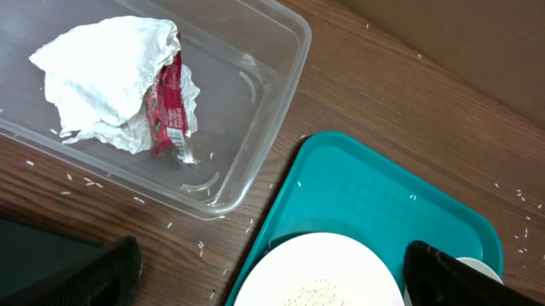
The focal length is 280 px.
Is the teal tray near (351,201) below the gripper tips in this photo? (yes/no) No.
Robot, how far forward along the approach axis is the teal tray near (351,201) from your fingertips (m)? 0.198m in the pointing direction.
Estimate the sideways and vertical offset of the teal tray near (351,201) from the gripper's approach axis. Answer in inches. In gripper coordinates, pointing the fingers straight at the teal tray near (351,201) calls for a shift of 3.6in to the right and 4.8in down.
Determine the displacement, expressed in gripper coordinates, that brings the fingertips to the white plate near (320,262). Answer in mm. Move the gripper 50mm to the right, 157mm down and 138mm forward.
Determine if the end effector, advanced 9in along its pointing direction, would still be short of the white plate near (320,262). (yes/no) no
